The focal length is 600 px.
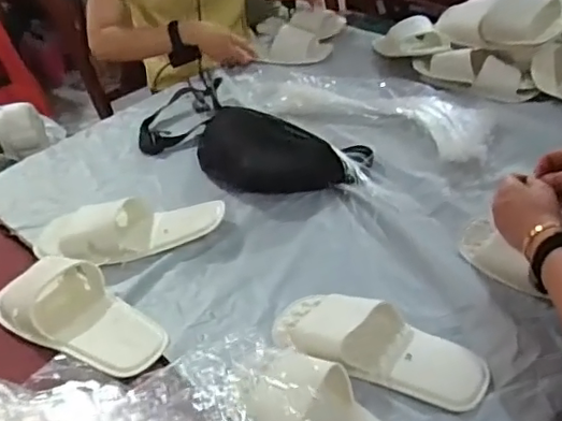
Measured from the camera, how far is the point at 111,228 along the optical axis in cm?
84.2

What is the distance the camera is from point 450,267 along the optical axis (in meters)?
0.753

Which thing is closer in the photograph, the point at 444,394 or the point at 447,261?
the point at 444,394

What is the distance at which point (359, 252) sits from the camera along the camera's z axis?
79.5cm

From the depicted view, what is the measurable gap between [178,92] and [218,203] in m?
0.383

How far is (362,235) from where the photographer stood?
0.809 m

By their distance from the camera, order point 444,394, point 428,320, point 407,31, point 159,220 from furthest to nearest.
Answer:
point 407,31, point 159,220, point 428,320, point 444,394

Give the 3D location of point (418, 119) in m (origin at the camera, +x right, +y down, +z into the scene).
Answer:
(0.222, -0.146, 0.974)

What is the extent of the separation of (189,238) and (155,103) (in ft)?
1.370

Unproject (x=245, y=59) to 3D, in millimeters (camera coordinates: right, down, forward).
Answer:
(-68, -296, 1221)

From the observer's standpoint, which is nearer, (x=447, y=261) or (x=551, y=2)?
(x=447, y=261)

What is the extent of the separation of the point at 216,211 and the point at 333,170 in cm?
18.3

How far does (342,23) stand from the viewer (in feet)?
4.109

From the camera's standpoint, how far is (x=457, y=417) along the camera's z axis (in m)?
0.590

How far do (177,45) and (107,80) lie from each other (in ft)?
1.357

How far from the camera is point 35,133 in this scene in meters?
1.165

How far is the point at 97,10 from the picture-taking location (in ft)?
4.204

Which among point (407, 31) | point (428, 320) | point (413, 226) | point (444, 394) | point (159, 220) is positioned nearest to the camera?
point (444, 394)

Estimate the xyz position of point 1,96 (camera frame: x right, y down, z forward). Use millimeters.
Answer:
(-1011, -411, 2314)

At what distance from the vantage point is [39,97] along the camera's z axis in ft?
7.506

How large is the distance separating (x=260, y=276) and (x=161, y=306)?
0.132 meters

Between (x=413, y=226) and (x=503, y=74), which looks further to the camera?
(x=503, y=74)

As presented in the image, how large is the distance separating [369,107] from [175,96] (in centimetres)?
38.3
